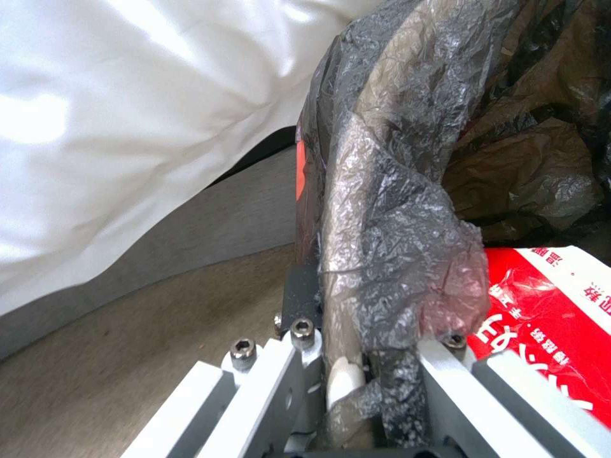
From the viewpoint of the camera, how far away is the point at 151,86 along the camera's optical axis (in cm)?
17.5

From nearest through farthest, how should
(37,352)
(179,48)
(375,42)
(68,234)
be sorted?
(375,42)
(179,48)
(68,234)
(37,352)

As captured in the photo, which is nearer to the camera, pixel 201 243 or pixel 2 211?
pixel 2 211

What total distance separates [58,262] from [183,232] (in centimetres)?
18.0

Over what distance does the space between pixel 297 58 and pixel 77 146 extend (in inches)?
5.92

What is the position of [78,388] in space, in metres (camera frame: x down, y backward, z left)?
(0.164, -0.422, 0.312)

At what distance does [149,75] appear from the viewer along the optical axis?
16.9 centimetres

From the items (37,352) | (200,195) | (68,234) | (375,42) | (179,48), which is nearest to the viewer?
(375,42)

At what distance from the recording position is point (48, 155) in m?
0.17

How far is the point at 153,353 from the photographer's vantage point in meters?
0.43

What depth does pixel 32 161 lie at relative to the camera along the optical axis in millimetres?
177

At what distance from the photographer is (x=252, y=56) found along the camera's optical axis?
8.79 inches

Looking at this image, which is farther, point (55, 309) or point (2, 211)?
point (55, 309)

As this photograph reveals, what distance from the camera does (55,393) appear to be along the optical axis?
424mm

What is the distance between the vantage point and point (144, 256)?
431 millimetres

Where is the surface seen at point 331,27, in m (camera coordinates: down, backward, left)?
(-0.115, -0.236, -0.019)

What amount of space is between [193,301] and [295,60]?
1.067 feet

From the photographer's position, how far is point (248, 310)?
17.43 inches

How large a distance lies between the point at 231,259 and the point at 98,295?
7.74 inches

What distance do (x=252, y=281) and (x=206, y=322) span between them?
0.08 m

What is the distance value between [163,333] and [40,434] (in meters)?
0.17

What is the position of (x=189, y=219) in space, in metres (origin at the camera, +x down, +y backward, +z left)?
(-0.010, -0.408, 0.154)

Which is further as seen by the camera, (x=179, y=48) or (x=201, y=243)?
(x=201, y=243)
